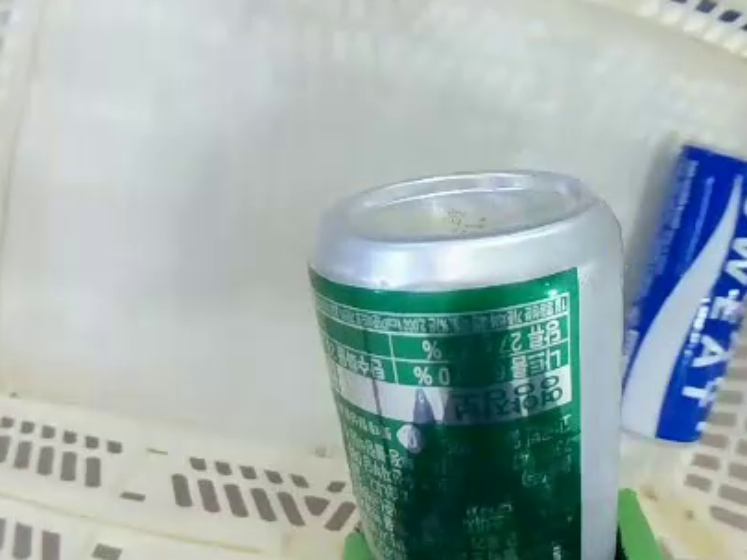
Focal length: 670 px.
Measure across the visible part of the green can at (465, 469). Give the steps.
Actual size ≈ 4.4 cm
Endpoints: (349, 469), (616, 469)
Apparent size = 616 − 349 = 267 px
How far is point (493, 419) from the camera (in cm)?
9.2
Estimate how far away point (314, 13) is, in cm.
26.2
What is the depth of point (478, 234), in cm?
8.7
